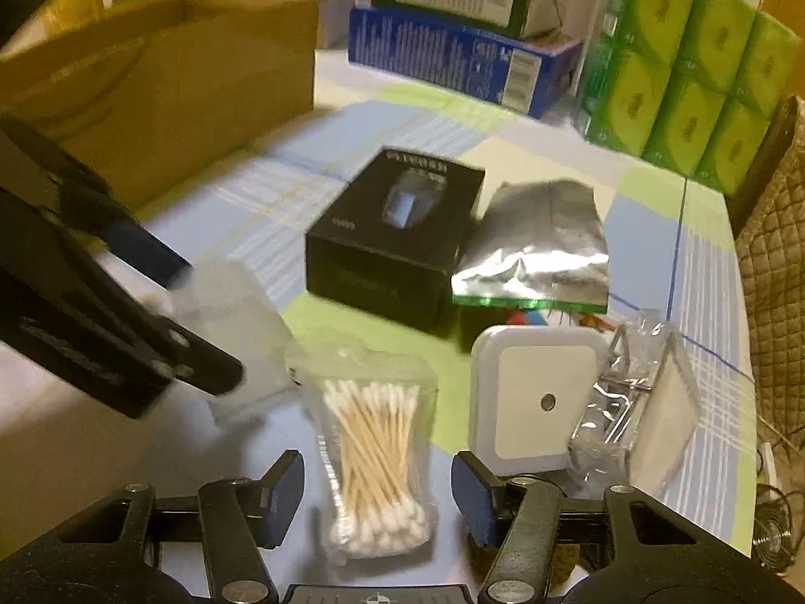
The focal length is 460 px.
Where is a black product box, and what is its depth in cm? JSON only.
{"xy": [383, 249], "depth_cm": 23.1}
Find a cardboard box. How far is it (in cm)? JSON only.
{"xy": [518, 76], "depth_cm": 44.4}
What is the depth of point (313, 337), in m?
0.247
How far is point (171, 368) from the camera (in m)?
0.132
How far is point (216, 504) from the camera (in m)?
0.083
